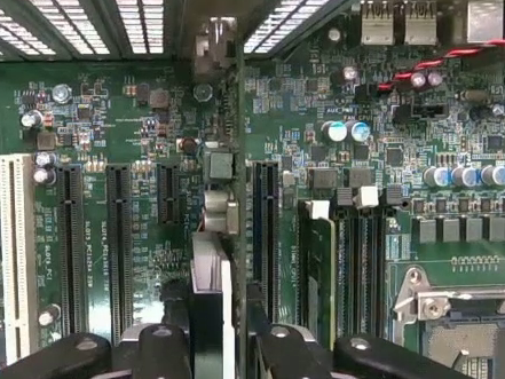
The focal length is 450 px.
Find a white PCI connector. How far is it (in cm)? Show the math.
Location: (14, 166)
Edges: (3, 259), (36, 258)
Span in the image = √((36 − 3)² + (259 − 258)²) = 33 px
Actual span ≈ 1.3 cm
Distance from the camera = focal length × actual span ÷ span in the image = 450 × 1.3 ÷ 33 = 17.7 cm
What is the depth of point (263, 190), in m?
0.185
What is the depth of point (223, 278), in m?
0.127
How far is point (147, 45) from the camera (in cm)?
16.2
